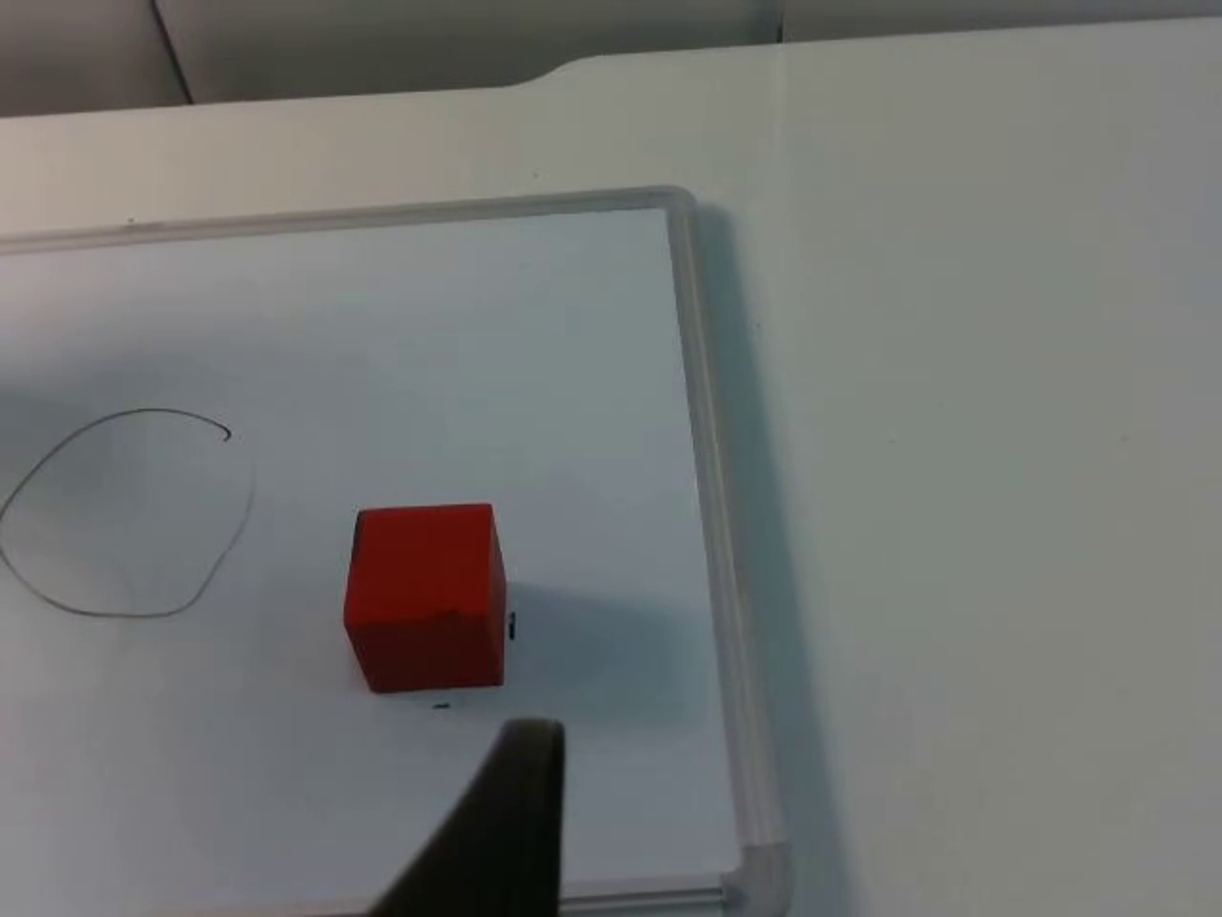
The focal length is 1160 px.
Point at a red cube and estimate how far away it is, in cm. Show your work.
Location: (430, 595)
Endpoints: (420, 506), (429, 687)
Apparent size = √((429 - 420)² + (687 - 506)²) = 181 px
Real size ≈ 6.7 cm
Distance from the camera = focal length × real size / apparent size = 1160 × 6.7 / 181 = 42.9 cm
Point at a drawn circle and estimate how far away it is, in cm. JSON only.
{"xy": [126, 512], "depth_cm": 50.2}
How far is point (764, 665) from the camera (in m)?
0.438
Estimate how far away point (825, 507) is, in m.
0.488
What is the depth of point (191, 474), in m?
0.513
